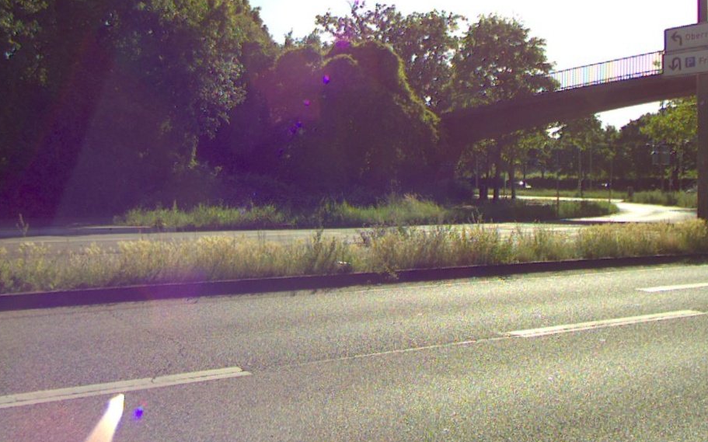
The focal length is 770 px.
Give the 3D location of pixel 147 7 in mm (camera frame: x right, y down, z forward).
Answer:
(-8291, -8256, 29608)

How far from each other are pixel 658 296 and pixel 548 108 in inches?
1176

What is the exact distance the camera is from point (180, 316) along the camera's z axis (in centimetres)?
848

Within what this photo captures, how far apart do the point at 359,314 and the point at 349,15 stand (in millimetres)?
54676

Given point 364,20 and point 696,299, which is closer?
point 696,299

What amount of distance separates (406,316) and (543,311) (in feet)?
6.16

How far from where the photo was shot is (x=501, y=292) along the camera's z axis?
10.7 meters

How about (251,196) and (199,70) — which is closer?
(199,70)

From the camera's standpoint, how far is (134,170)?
30188 millimetres

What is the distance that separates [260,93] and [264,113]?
120 centimetres

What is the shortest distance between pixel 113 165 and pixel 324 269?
1929 cm

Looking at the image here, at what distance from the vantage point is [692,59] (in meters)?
16.6

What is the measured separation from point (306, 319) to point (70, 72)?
22.5 m

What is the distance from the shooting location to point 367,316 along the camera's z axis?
8.61 meters

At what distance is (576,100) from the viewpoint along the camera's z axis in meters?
38.0

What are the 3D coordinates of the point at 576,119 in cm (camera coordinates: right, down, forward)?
(1302, -584, 4686)

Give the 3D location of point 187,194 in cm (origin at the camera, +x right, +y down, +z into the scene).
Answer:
(-662, -101, 2992)

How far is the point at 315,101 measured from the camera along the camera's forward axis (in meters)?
34.6

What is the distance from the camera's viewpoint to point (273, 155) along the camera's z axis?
46.9 m

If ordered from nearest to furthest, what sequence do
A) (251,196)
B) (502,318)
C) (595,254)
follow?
(502,318), (595,254), (251,196)

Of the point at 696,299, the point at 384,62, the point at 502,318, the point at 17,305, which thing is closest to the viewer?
the point at 17,305

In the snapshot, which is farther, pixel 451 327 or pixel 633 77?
pixel 633 77

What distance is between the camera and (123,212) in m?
28.0
